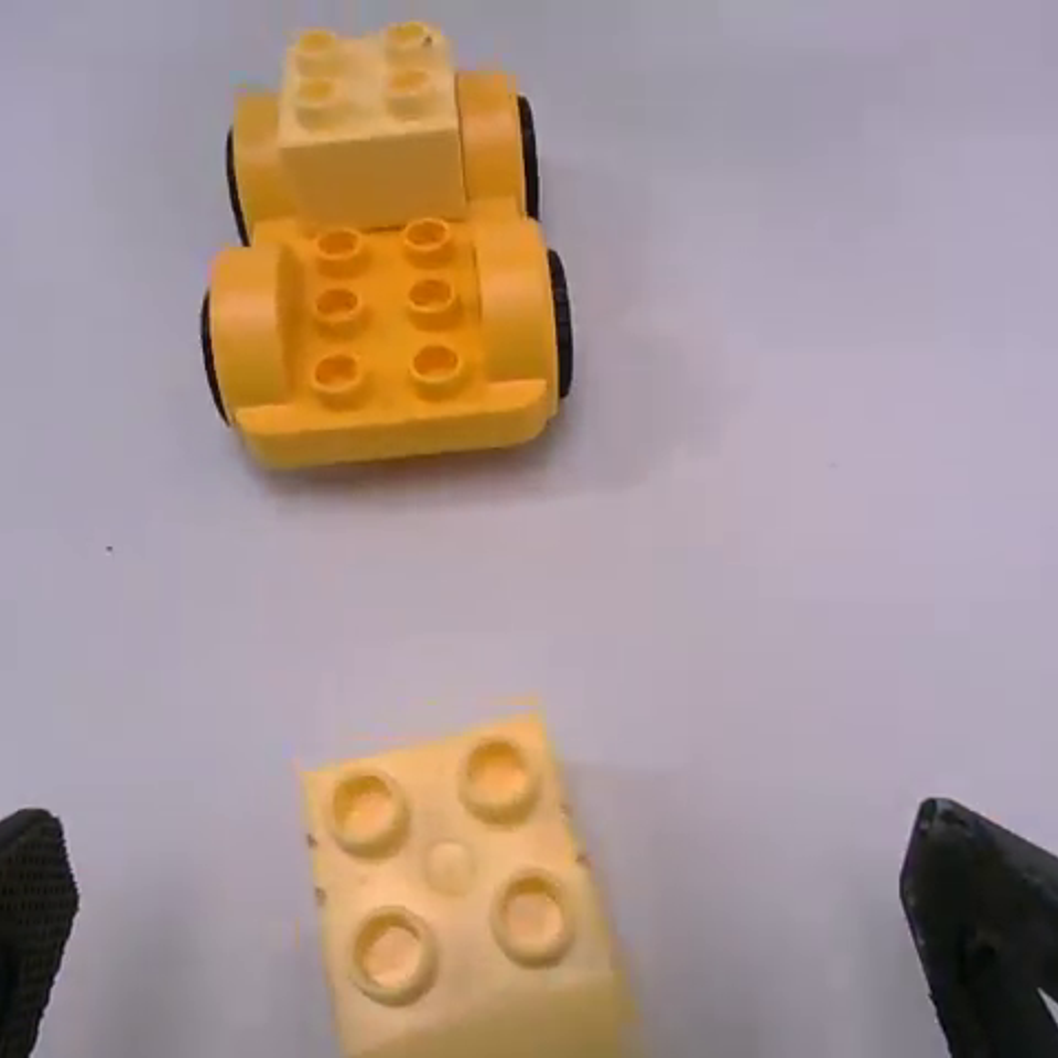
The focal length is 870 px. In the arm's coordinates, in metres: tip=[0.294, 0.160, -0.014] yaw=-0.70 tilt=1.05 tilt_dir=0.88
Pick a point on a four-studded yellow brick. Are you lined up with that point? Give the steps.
Four-studded yellow brick: at (477, 1003)
Going straight down, the gripper lands at: (487, 869)
Gap right in the image ≈ 0.000 m
Gap up in the image ≈ -0.013 m
Image right, in the arm's axes = (cos(yaw), sin(yaw)) = (cos(-0.70), sin(-0.70)) = (0.765, -0.644)
Image up, in the arm's axes = (-sin(yaw), cos(yaw)) = (0.644, 0.765)
Move = gap right × image right + gap up × image up = 0.000 × (0.765, -0.644) + (-0.013) × (0.644, 0.765) = (-0.008, -0.010) m
Target = tip + move = (0.294, 0.160) + (-0.008, -0.010) = (0.286, 0.150) m
Distance to move = √((-0.008)² + (-0.010)²) = 0.013 m
Lined up (within 0.02 m)? 0.013 < 0.02, so yes
